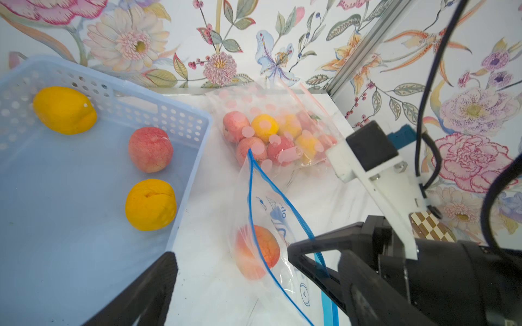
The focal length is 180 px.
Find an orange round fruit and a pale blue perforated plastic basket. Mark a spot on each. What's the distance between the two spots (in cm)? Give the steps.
Orange round fruit: at (151, 204), depth ≈ 23.7 cm
Pale blue perforated plastic basket: at (169, 118), depth ≈ 32.0 cm
Gap in the image plane ≈ 12.2 cm
Depth gap = 32.0 − 23.7 = 8.3 cm
Distance = √(gap in the image plane² + depth gap²) = √(12.2² + 8.3²) = 14.8 cm
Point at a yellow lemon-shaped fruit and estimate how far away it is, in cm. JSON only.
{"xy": [65, 109], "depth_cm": 25.4}
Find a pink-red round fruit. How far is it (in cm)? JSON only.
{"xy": [149, 150], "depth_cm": 27.5}
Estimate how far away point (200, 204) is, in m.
0.316
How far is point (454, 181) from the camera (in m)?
0.491
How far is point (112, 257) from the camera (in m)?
0.239
